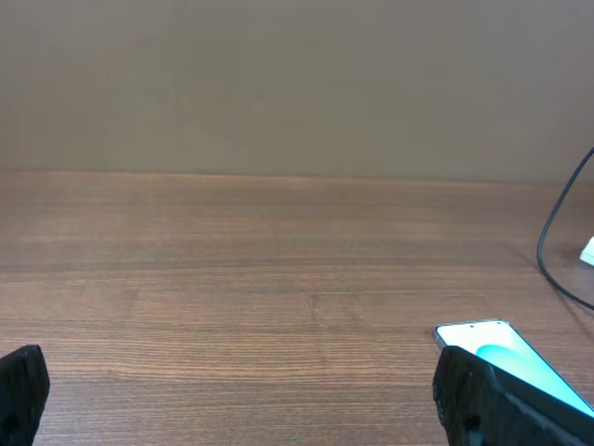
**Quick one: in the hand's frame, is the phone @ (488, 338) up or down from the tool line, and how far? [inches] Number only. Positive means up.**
-6.3

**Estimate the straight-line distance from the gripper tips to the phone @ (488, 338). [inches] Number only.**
12.5

